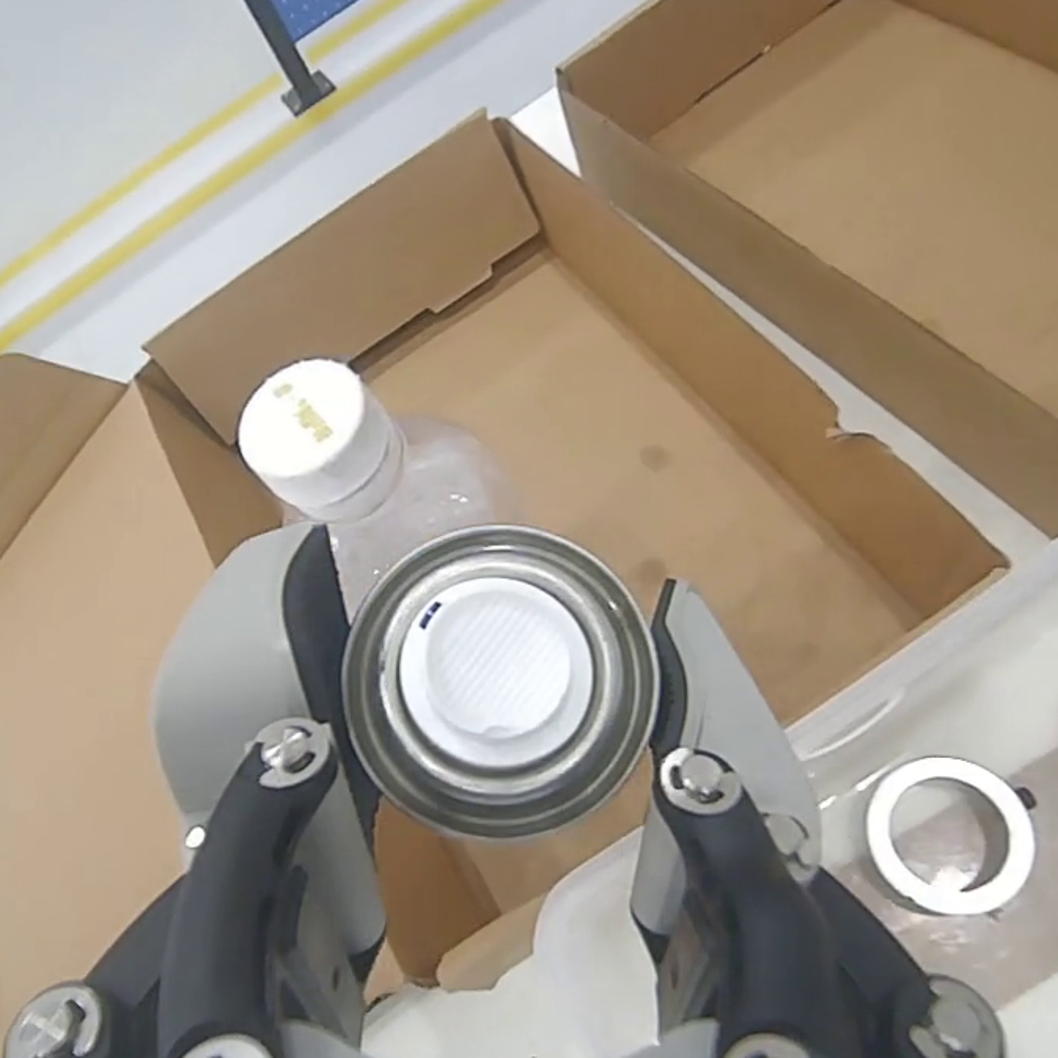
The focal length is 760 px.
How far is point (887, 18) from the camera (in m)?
0.398
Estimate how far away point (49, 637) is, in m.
0.357
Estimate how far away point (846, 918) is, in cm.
8.4
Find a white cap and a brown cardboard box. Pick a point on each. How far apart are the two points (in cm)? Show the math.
White cap: pixel (494, 661), depth ~ 11.0 cm
Brown cardboard box: pixel (1054, 118), depth ~ 34.4 cm
Offset in the image plane ~ 35.9 cm
Depth offset = 34.4 - 11.0 = 23.4 cm
Distance = sqrt(offset in the image plane**2 + depth offset**2) = sqrt(35.9**2 + 23.4**2) = 42.9 cm
